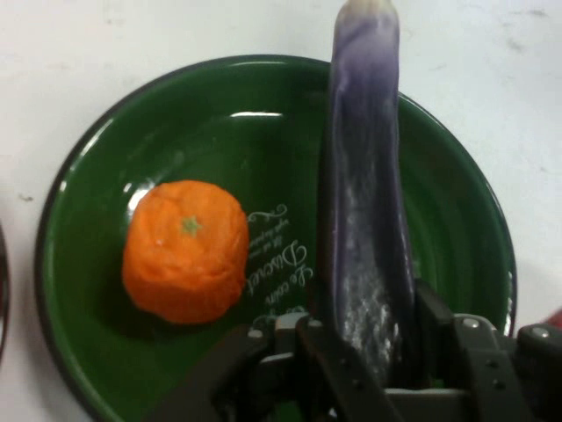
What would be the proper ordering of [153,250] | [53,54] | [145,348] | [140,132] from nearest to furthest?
1. [153,250]
2. [145,348]
3. [140,132]
4. [53,54]

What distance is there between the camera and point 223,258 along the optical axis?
22.3 cm

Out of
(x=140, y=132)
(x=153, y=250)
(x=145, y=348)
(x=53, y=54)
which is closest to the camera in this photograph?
(x=153, y=250)

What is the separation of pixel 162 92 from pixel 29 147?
8.0 cm

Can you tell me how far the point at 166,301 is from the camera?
0.738 ft

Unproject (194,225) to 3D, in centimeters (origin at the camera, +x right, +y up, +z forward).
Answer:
(-3.7, -0.6, 22.4)

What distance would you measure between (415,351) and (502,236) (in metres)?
0.121

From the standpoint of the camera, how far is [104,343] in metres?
0.236

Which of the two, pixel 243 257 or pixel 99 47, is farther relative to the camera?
pixel 99 47

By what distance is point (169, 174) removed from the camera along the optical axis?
28.4 cm

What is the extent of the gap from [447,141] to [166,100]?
0.492 ft

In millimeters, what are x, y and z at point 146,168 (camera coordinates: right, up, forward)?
(-71, 22, 279)

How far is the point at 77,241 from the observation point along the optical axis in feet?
0.810

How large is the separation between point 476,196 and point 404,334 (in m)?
0.130

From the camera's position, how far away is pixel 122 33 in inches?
12.99

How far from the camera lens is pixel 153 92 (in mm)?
274

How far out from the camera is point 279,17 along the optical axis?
35.1 cm

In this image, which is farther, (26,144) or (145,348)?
(26,144)

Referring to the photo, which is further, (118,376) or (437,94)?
(437,94)

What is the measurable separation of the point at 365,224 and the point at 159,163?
0.461ft

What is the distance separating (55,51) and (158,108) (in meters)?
0.091

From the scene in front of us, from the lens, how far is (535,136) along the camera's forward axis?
1.090ft

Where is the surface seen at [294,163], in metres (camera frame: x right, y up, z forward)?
(0.007, 0.027, 0.298)
